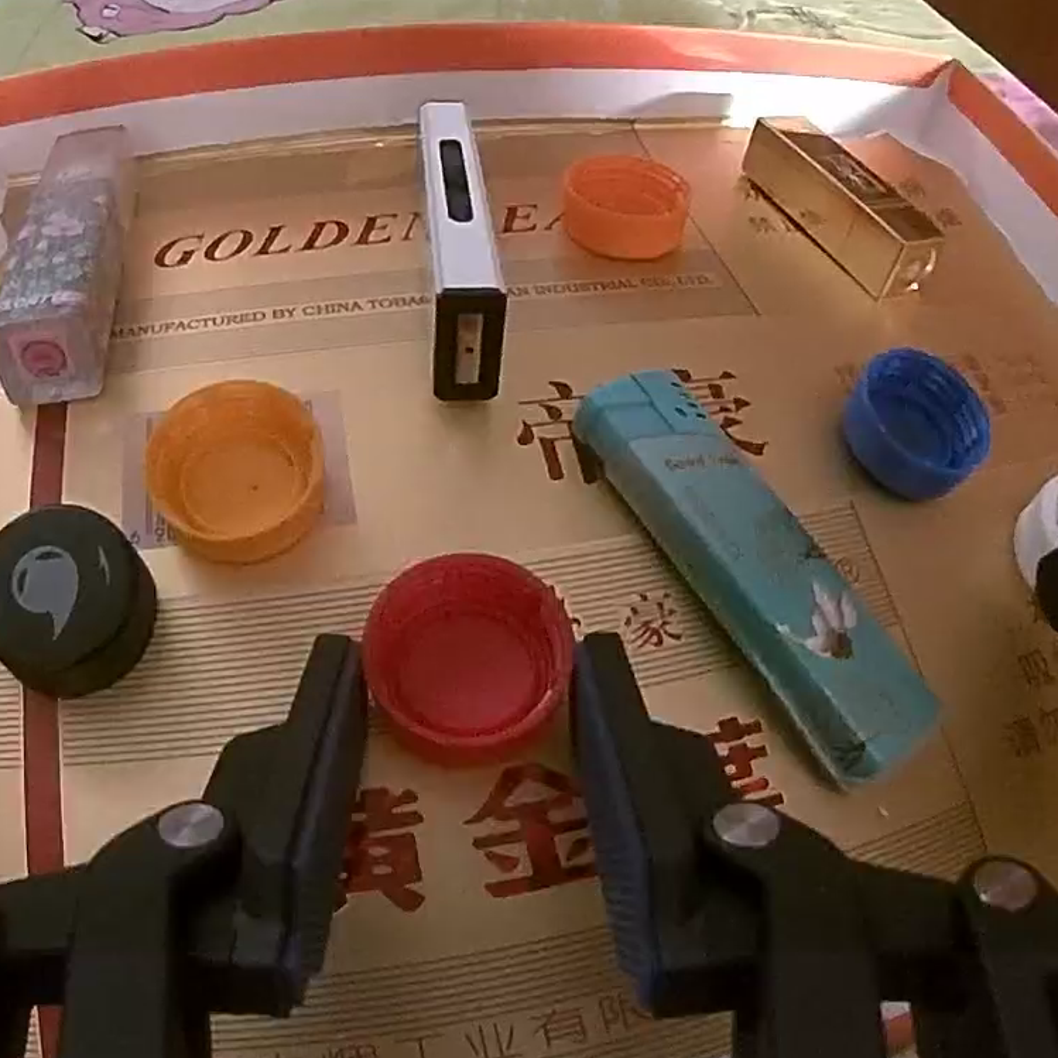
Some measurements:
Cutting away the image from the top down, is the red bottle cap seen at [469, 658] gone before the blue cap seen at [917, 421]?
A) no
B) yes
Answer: A
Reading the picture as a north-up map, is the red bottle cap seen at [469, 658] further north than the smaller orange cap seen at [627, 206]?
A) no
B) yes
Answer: A
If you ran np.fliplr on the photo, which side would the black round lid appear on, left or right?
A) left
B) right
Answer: B
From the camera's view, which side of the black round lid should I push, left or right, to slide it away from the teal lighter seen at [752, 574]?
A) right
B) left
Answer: A
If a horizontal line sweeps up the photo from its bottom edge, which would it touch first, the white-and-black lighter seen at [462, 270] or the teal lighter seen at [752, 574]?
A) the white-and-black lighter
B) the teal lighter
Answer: B
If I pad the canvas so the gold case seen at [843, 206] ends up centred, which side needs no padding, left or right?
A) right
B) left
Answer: B
